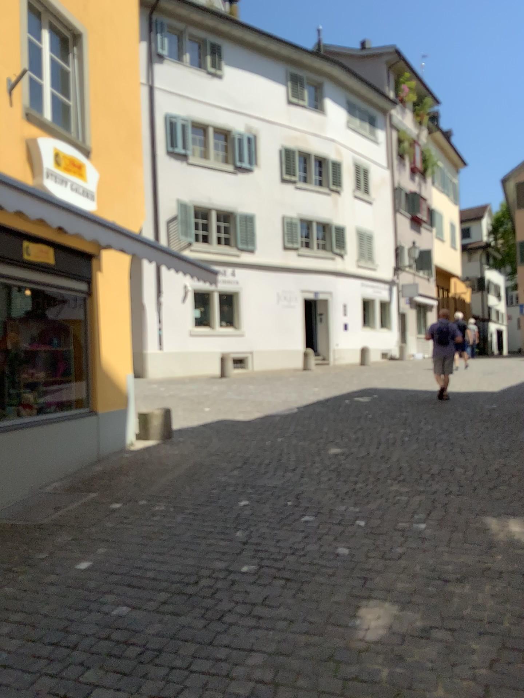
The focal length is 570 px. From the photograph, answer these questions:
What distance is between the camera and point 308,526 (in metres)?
4.39

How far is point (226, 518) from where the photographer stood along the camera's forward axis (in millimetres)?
4668

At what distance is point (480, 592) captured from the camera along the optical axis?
3.22m

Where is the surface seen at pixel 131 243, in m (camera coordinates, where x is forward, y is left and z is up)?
(4.48, 1.03, 0.82)

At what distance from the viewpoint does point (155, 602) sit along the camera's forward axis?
3295 millimetres

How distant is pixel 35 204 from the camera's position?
3422 mm

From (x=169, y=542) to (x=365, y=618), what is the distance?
5.68 ft

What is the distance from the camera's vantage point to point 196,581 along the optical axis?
11.7ft

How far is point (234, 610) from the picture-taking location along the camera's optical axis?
3150 mm

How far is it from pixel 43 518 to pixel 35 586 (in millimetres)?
1479

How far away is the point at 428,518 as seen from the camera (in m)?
4.46

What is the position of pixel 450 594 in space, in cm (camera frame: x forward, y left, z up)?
(321, -105, -139)

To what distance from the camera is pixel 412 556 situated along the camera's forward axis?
3752 millimetres

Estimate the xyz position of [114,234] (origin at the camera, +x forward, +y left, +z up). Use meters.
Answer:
(4.33, 1.12, 0.85)

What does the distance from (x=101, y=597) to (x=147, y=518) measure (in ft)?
4.60
